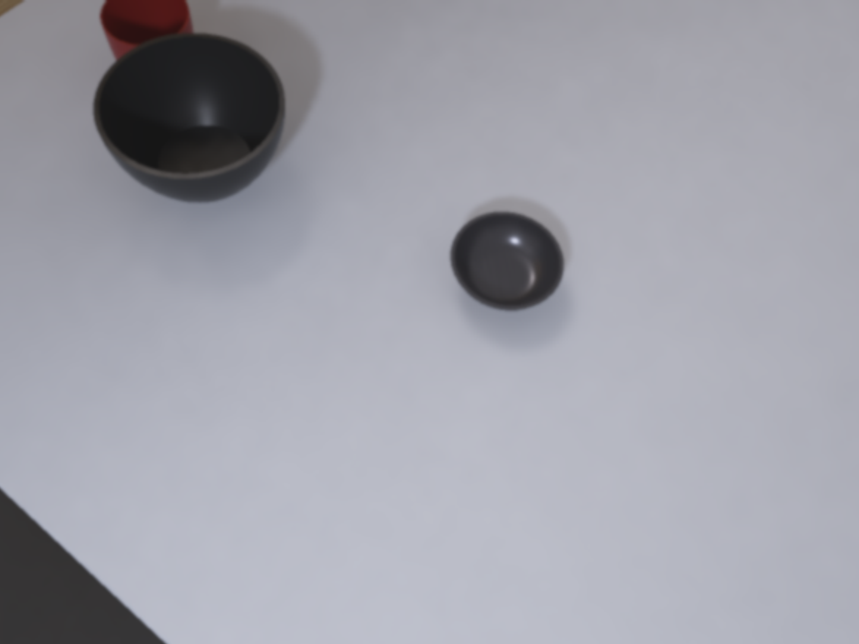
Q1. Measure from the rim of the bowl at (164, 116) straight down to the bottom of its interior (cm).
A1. 6

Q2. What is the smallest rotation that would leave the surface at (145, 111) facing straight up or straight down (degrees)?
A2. 61

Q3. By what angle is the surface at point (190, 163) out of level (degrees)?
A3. 0

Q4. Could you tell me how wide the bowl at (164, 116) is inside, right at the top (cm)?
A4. 12

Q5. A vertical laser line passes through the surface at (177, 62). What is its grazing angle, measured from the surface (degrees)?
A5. 14

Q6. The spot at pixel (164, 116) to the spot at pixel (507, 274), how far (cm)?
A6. 27

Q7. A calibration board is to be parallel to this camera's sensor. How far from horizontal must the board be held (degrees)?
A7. 28

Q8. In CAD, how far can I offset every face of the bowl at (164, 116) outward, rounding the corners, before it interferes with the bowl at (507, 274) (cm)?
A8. 13

